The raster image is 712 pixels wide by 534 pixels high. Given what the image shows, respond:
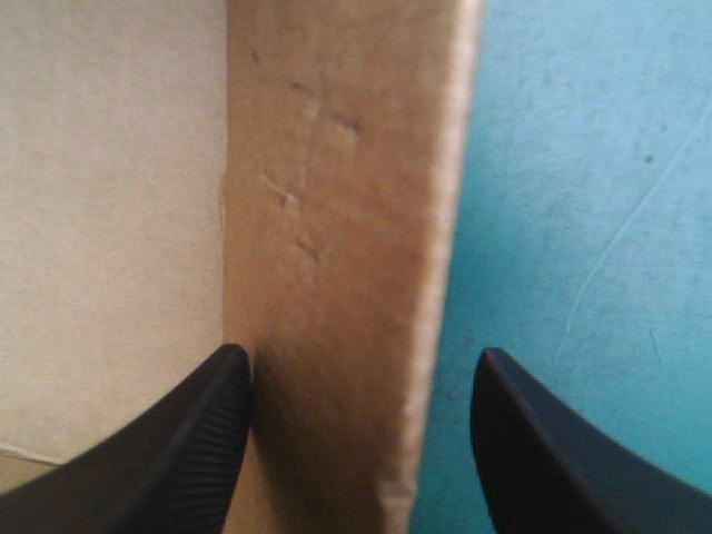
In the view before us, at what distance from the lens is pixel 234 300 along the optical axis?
15.2cm

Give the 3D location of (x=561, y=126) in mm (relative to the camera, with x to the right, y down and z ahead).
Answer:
(59, -33, 157)

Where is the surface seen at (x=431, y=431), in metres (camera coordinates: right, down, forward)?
(0.025, 0.061, 0.178)

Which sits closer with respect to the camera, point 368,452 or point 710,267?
point 368,452

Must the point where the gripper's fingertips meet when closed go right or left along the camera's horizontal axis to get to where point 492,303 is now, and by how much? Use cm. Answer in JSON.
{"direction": "right", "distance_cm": 4.1}

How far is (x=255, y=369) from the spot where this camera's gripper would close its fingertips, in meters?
0.027

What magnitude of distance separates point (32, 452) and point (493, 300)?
157mm

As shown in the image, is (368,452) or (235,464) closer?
(368,452)

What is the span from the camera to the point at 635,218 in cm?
15.9

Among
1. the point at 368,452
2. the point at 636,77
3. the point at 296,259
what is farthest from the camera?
the point at 636,77

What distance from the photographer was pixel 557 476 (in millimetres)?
77

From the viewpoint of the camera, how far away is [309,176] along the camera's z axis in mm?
102

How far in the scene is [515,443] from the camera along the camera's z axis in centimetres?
9.4

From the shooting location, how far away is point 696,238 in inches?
6.21

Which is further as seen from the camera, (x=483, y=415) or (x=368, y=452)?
(x=483, y=415)

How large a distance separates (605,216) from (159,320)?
135 millimetres

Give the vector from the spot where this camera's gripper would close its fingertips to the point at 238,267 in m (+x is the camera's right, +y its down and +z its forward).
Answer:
(-0.032, -0.025, 0.024)

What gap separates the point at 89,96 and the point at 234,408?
10.1 cm

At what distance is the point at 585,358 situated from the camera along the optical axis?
6.62 inches

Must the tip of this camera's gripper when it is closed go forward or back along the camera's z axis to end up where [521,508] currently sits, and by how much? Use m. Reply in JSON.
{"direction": "back", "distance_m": 0.030}

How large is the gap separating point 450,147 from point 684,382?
0.140 meters

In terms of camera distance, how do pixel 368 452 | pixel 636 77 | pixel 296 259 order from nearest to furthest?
pixel 368 452
pixel 296 259
pixel 636 77

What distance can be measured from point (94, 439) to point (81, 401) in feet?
0.045

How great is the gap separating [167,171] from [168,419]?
89 mm

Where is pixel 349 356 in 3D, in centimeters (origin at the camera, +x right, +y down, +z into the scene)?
(-0.1, 1.9, 8.9)

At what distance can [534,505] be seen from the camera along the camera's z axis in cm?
8.5

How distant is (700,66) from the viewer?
149 mm
